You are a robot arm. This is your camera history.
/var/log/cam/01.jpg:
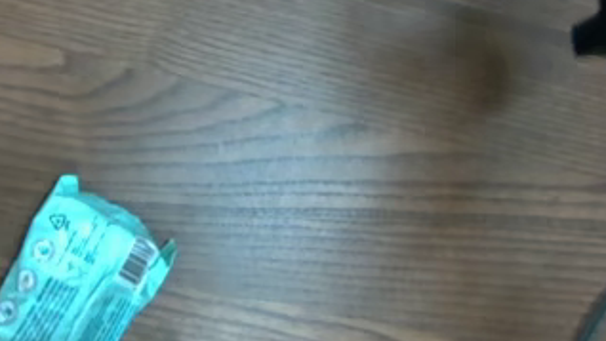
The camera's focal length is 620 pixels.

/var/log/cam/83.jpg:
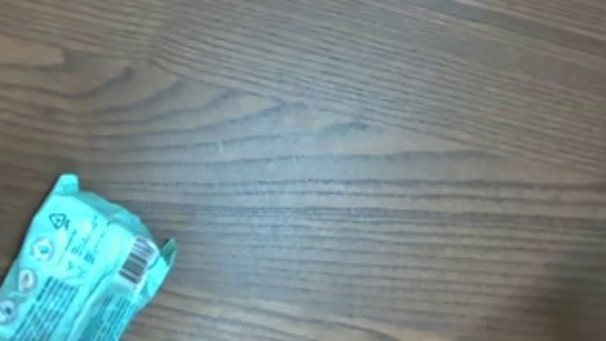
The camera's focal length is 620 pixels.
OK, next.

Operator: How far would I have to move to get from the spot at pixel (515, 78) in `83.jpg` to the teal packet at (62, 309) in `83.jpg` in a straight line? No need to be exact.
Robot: Approx. 12 in.
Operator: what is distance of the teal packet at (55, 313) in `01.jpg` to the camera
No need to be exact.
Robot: Approx. 12 in.
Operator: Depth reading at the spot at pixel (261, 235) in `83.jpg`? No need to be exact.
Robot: Approx. 15 in.
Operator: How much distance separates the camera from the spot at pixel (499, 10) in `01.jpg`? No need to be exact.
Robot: Approx. 17 in.
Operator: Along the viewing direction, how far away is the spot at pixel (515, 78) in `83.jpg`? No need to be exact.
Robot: Approx. 17 in.
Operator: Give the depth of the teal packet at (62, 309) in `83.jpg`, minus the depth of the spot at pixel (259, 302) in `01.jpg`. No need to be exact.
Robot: -2 in.
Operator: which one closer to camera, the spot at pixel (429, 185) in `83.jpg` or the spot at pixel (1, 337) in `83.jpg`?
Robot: The spot at pixel (1, 337) in `83.jpg`.
